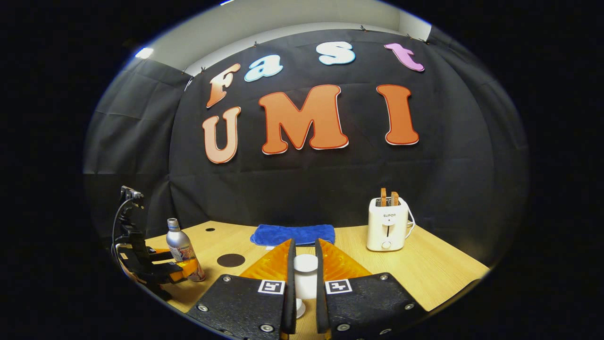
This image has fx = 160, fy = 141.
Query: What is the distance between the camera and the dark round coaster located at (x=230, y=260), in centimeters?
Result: approximately 38.3 cm
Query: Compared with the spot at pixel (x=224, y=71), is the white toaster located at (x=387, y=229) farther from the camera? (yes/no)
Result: no
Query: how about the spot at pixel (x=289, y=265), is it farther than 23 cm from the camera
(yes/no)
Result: no
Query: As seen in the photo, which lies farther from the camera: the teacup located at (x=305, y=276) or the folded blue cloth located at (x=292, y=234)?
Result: the folded blue cloth
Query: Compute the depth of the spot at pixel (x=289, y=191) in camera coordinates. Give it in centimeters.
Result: approximately 62.2 cm
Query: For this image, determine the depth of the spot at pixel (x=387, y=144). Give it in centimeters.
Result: approximately 50.6 cm
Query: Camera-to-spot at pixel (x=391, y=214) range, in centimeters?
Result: approximately 33.7 cm
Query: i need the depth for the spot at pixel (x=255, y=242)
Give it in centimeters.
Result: approximately 52.4 cm
